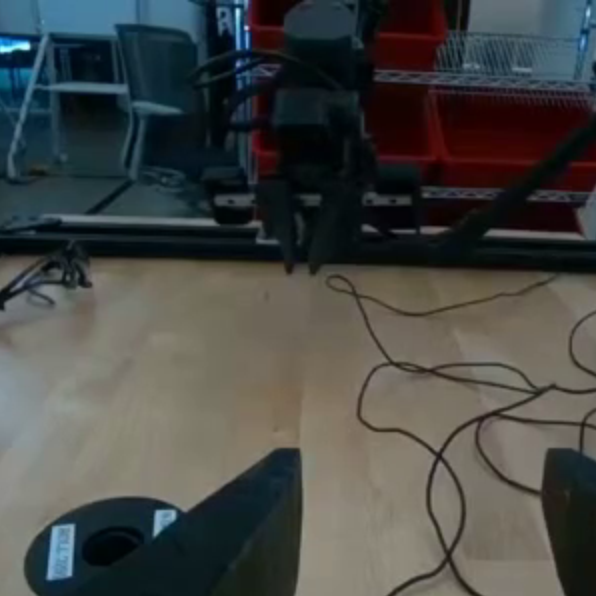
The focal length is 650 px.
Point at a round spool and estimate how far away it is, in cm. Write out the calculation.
Pixel: (87, 541)
Edge pixels: (26, 577), (153, 500)
Apparent size = sqrt((153 - 26)^2 + (577 - 500)^2) = 149 px
Real size ≈ 6.1 cm
Depth = focal length * real size / apparent size = 650 * 6.1 / 149 = 26.6 cm
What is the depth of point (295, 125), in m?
0.517
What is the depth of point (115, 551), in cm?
28.4
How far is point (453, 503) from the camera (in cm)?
36.9
